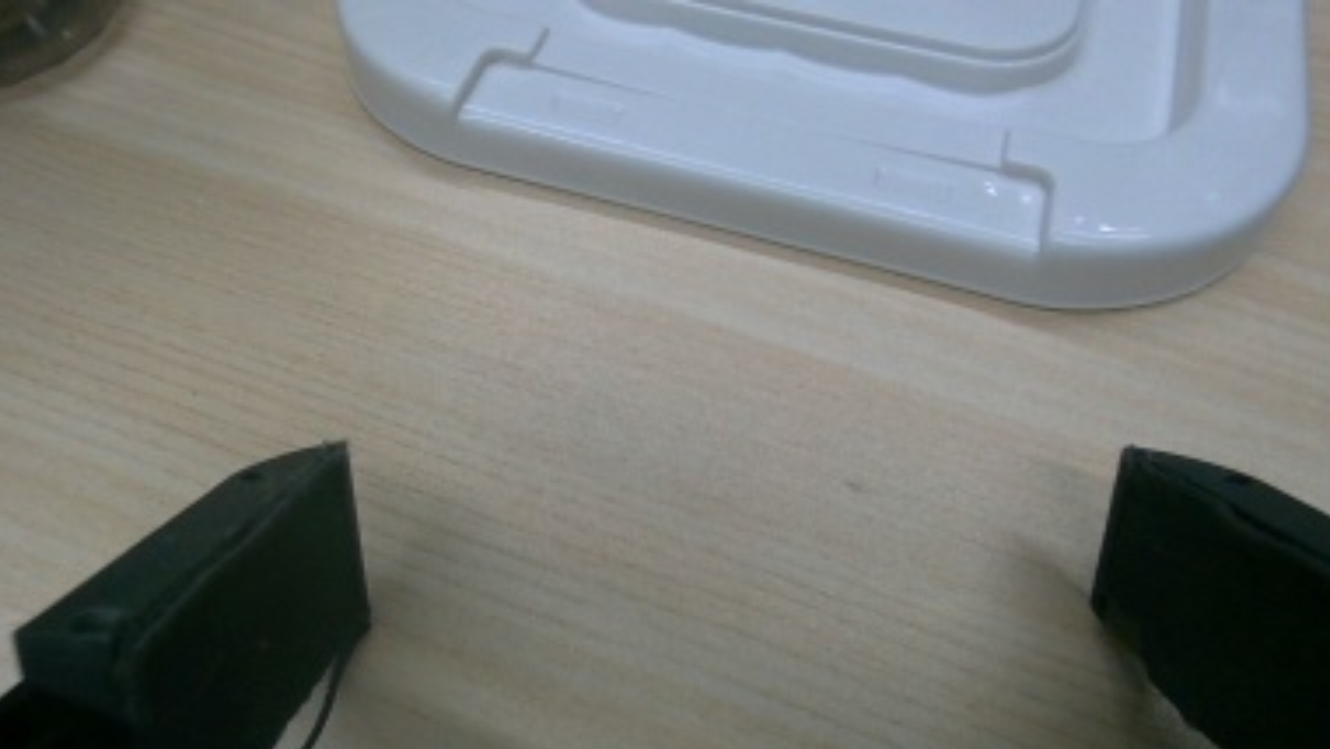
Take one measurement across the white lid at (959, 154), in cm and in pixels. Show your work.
Real size ~ 13.7 cm
Opposite edges: (442, 154), (1303, 154)
Size in pixels = 1303 - 442 = 861 px
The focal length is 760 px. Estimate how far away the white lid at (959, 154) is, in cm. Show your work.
Depth = focal length * real size / size in pixels = 760 * 13.7 / 861 = 12.1 cm
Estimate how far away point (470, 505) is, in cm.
10.2
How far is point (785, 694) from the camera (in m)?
0.091
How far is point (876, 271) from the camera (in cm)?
12.0
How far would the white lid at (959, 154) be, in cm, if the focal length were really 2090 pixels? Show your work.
Depth = focal length * real size / size in pixels = 2090 * 13.7 / 861 = 33.3 cm
